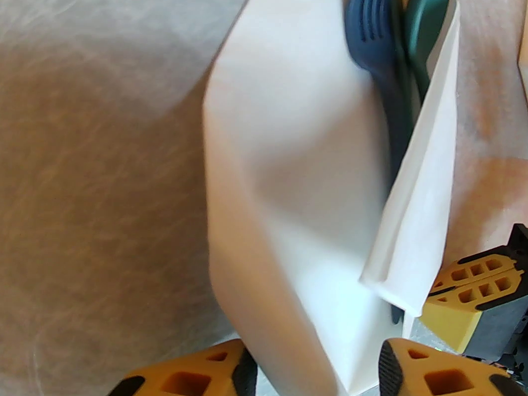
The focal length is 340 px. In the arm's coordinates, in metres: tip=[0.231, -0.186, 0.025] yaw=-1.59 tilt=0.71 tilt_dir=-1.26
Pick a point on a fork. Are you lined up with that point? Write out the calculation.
Fork: pixel (367, 13)
Spot straight below the gripper: (289, 335)
Gap right in the image ≈ 0.040 m
Gap up in the image ≈ 0.097 m
Image right, in the arm's axes = (cos(yaw), sin(yaw)) = (cos(-1.59), sin(-1.59)) = (-0.019, -1.000)
Image up, in the arm's axes = (-sin(yaw), cos(yaw)) = (1.000, -0.019)
Move = gap right × image right + gap up × image up = 0.040 × (-0.019, -1.000) + 0.097 × (1.000, -0.019) = (0.096, -0.042) m
Goal = tip + move = (0.231, -0.186) + (0.096, -0.042) = (0.327, -0.228) m
Length of the move = √(0.096² + (-0.042)²) = 0.105 m
Lined up (within 0.02 m)? 0.105 ≥ 0.02, so no
